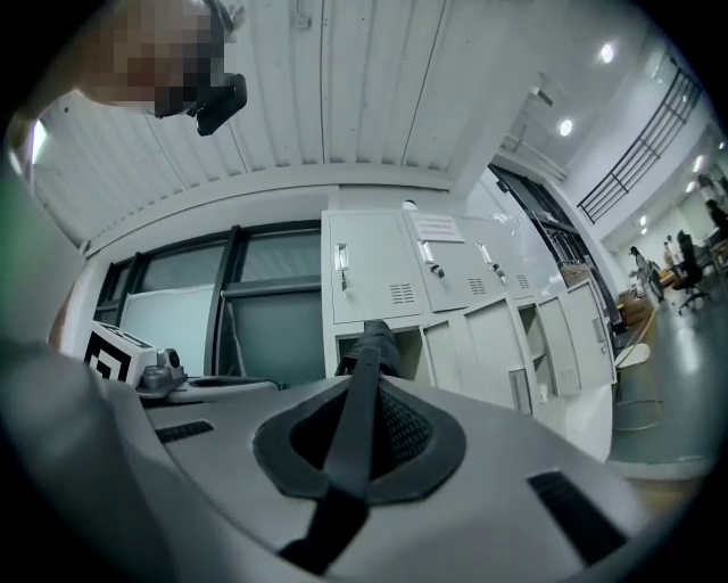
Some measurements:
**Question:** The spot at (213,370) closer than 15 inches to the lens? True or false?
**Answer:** false

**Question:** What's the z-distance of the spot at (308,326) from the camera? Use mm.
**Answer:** Around 1210 millimetres.

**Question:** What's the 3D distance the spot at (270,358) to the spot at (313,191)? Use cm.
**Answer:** They're about 135.2 centimetres apart.

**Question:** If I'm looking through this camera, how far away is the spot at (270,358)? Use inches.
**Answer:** 44.0 inches.

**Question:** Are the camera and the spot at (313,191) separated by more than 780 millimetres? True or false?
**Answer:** true

